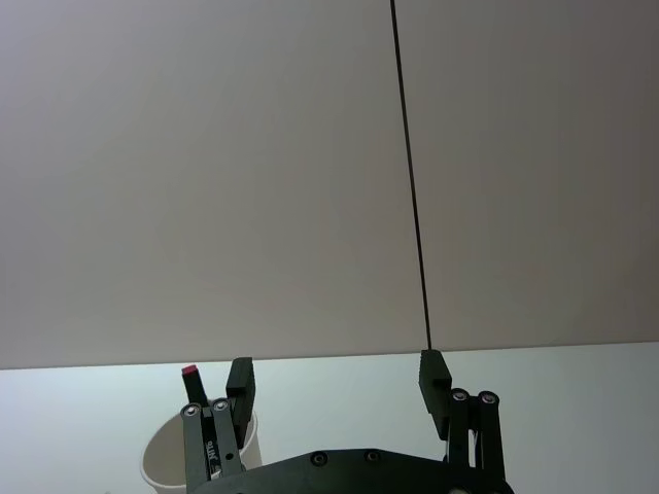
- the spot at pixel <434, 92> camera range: 42.7 centimeters
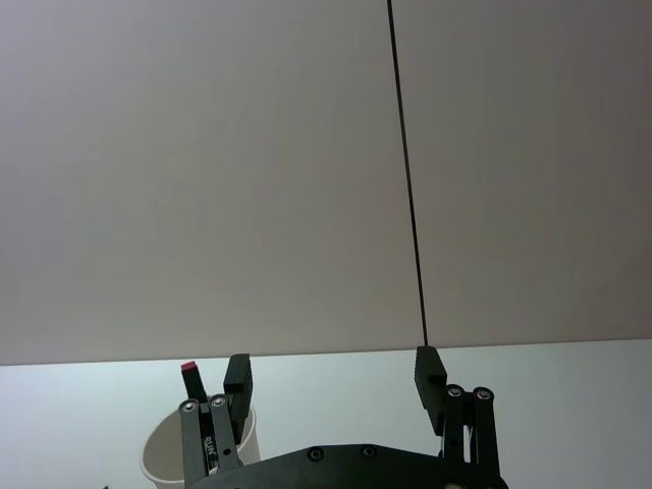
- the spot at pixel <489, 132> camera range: 43.2 centimeters
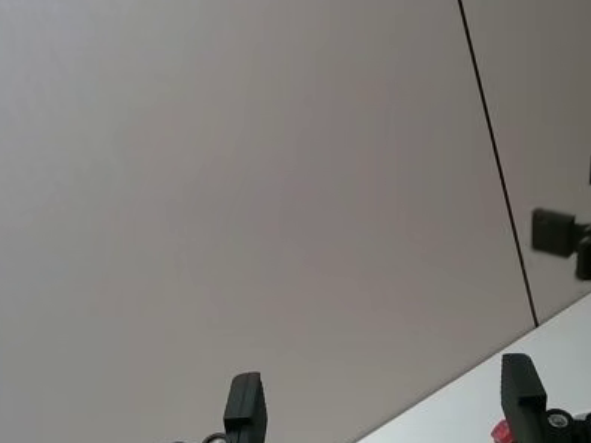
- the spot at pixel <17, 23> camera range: 38.7 centimeters
